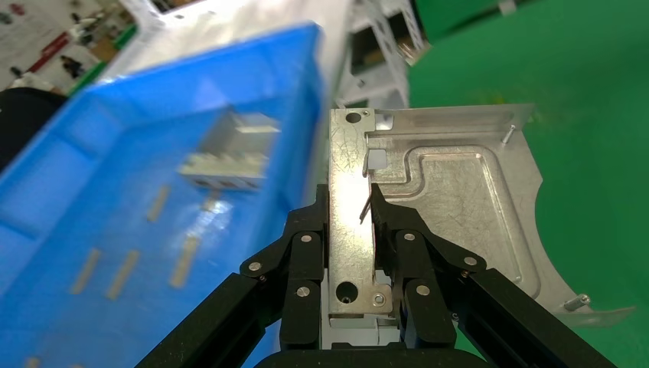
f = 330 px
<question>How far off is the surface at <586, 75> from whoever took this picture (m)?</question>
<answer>about 0.501 m</answer>
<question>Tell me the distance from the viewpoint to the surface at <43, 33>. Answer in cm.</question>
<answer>about 264.7 cm</answer>
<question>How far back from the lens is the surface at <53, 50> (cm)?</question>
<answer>about 270.5 cm</answer>
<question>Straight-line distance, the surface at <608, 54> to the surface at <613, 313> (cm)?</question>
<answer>about 39.5 cm</answer>
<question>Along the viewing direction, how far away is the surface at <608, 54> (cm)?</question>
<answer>about 50.2 cm</answer>
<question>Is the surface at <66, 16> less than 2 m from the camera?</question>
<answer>no</answer>
